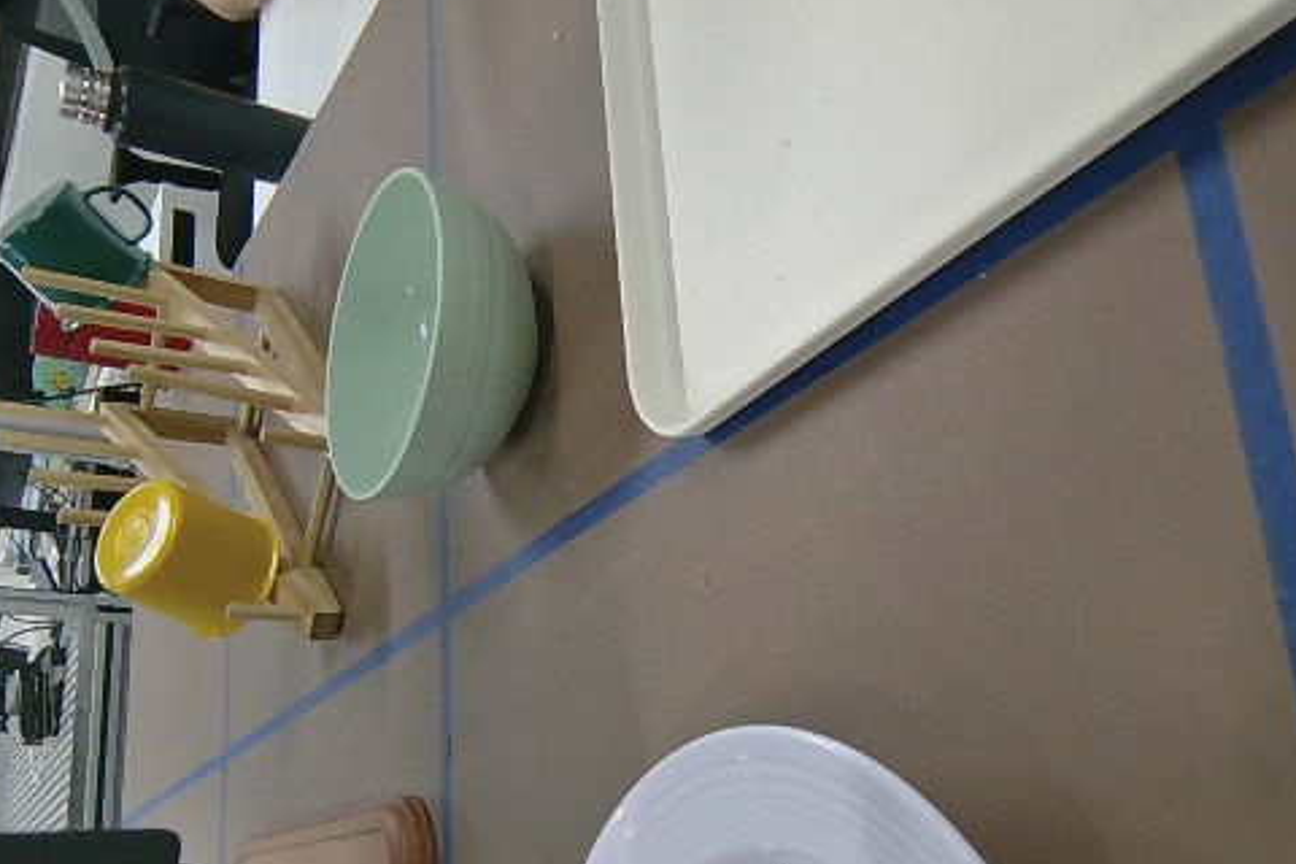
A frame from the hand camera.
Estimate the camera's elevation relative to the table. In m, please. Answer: 0.215 metres
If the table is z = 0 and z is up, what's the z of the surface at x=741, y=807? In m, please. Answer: 0.032 metres
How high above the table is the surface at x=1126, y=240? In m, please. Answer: 0.000 metres
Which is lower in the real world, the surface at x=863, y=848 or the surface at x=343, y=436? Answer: The surface at x=863, y=848
